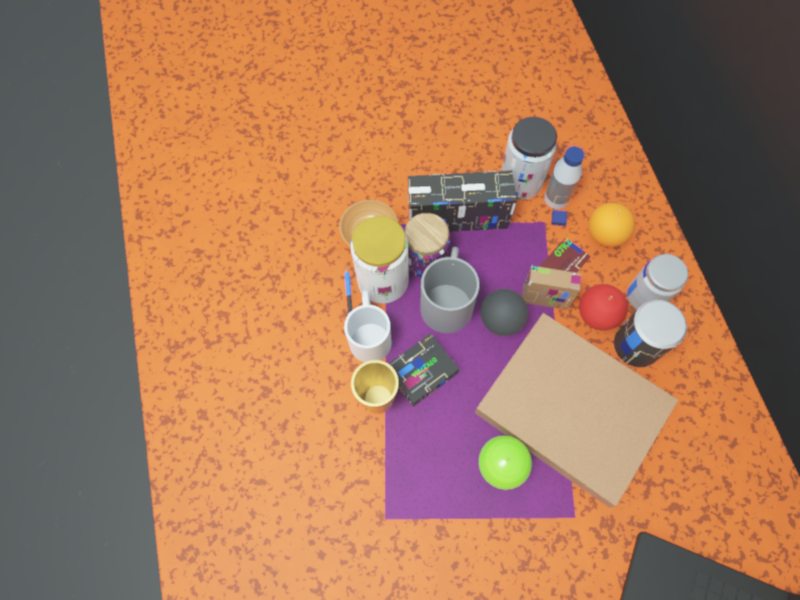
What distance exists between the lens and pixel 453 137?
3.773ft

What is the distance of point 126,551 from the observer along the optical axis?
1.519 meters

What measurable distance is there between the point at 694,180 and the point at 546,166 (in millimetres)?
449

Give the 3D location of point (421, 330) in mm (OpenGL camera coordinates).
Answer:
(35, -49, -1011)

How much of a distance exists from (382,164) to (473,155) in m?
0.165

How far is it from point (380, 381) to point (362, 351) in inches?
2.24

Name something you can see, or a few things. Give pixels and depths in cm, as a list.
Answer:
- mug [448, 292]: 103.1 cm
- jar [380, 258]: 89.1 cm

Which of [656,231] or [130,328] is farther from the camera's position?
[130,328]

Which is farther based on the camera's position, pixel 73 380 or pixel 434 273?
pixel 73 380

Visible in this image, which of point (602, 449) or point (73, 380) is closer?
point (602, 449)

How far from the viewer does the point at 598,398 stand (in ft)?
3.051

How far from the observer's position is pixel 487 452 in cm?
88.3

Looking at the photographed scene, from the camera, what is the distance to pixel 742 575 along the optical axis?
0.862 metres

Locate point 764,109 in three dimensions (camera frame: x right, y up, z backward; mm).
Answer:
(601, 314, -1036)

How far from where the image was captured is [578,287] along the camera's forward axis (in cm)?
94.3

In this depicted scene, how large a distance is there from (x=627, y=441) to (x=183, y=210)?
81.9 centimetres

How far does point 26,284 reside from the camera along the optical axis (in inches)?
70.28

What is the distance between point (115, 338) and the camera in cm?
172.1
